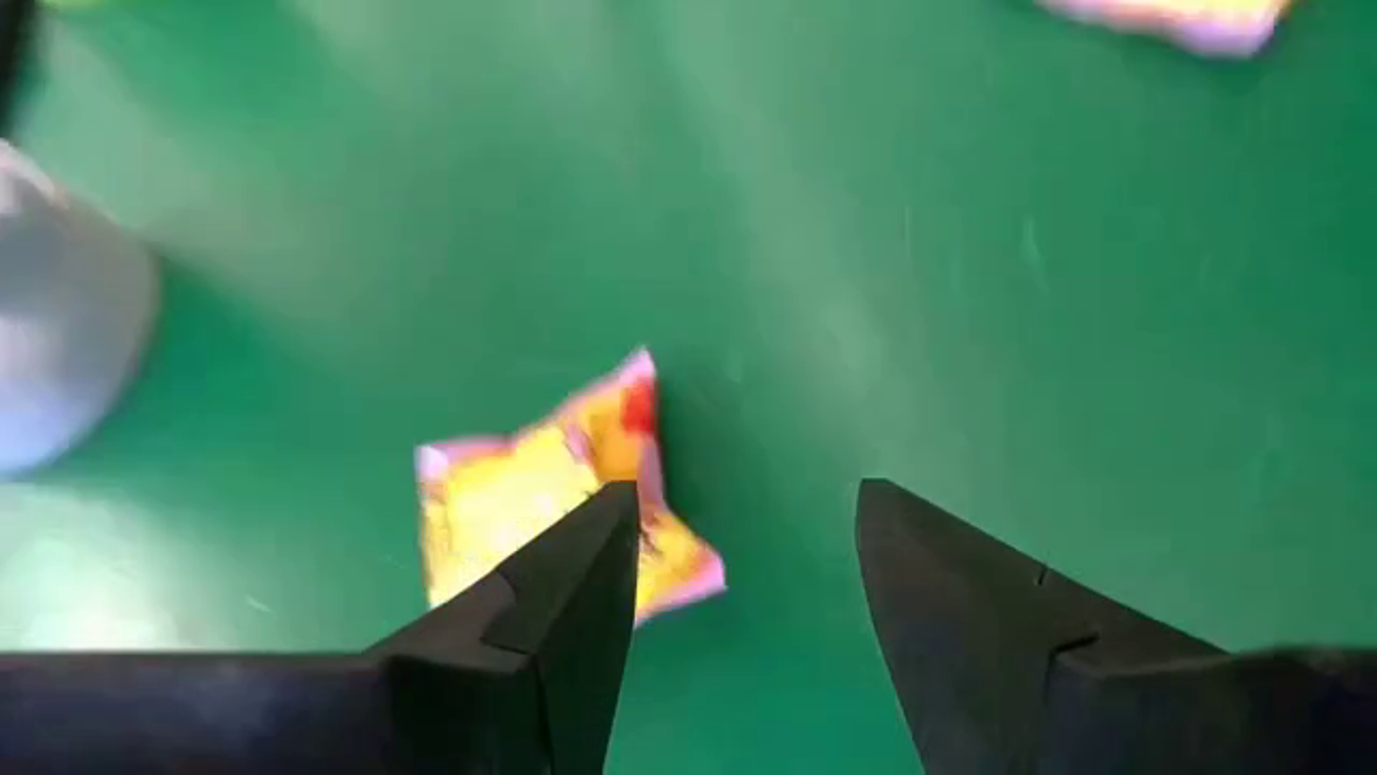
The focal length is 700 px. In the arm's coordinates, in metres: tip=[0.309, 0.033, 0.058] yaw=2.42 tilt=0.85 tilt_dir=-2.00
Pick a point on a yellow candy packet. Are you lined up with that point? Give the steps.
Yellow candy packet: at (504, 485)
Where the gripper would land, going straight down: (825, 587)
Offset right in the picture ≈ -0.076 m
Offset up in the picture ≈ 0.028 m
Picture right, in the arm's axes = (cos(yaw), sin(yaw)) = (cos(2.42), sin(2.42)) = (-0.751, 0.661)
Picture up, in the arm's axes = (-sin(yaw), cos(yaw)) = (-0.661, -0.751)
Move = offset right · picture right + offset up · picture up = -0.076 · (-0.751, 0.661) + 0.028 · (-0.661, -0.751) = (0.039, -0.071) m
New position = tip + move = (0.309, 0.033) + (0.039, -0.071) = (0.348, -0.038) m
Length of the move = √(0.039² + (-0.071)²) = 0.081 m
Lined up (within 0.02 m)? 0.081 ≥ 0.02, so no
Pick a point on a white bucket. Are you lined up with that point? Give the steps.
White bucket: at (78, 276)
Where the gripper would land, going straight down: (825, 587)
Offset right in the picture ≈ -0.255 m
Offset up in the picture ≈ 0.120 m
Picture right, in the arm's axes = (cos(yaw), sin(yaw)) = (cos(2.42), sin(2.42)) = (-0.751, 0.661)
Picture up, in the arm's axes = (-sin(yaw), cos(yaw)) = (-0.661, -0.751)
Move = offset right · picture right + offset up · picture up = -0.255 · (-0.751, 0.661) + 0.120 · (-0.661, -0.751) = (0.112, -0.259) m
New position = tip + move = (0.309, 0.033) + (0.112, -0.259) = (0.421, -0.226) m
Length of the move = √(0.112² + (-0.259)²) = 0.282 m
Lined up (within 0.02 m)? 0.282 ≥ 0.02, so no
